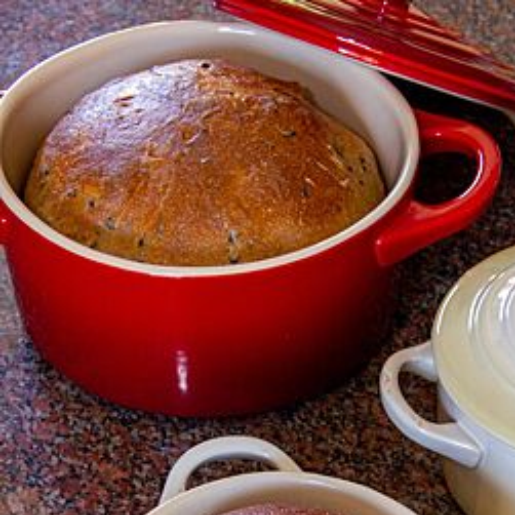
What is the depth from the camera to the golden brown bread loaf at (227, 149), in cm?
74.2
